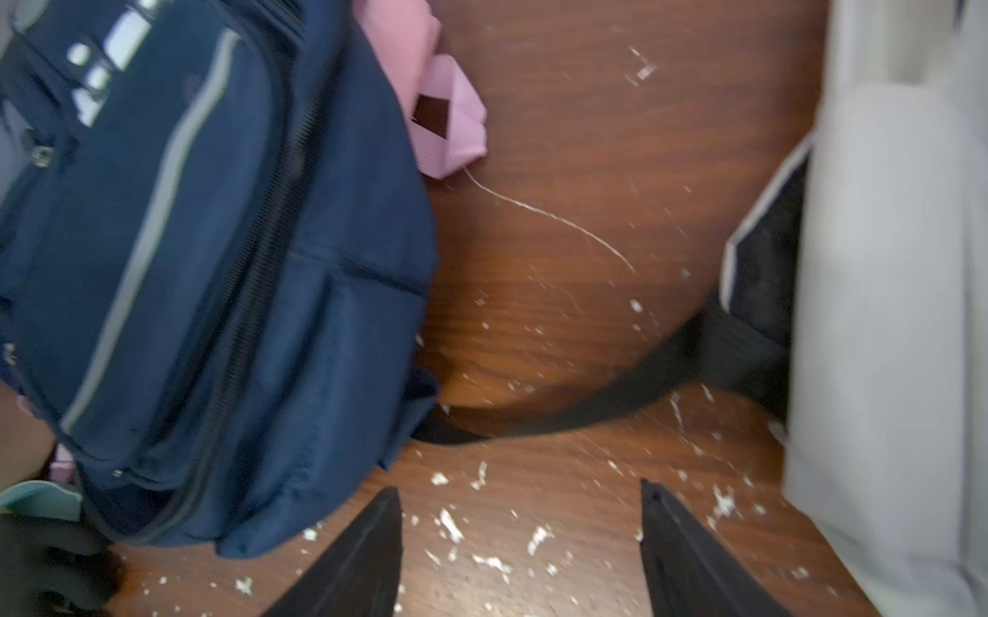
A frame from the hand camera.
How far should the hand move laterally to line up with the dark zipper track at [250, 299]? Roughly is fine. About 96 millimetres left, I think.
hmm, the cream backpack at [881, 320]... left of my hand or right? The cream backpack at [881, 320]? right.
How far forward, along the gripper's axis, is the dark zipper track at [250, 299] from the tips of the jaws? Roughly is fine. Still 58 millimetres.
How much distance separates the camera from the cream backpack at [881, 320]? Roughly is fine. It's 124 millimetres away.
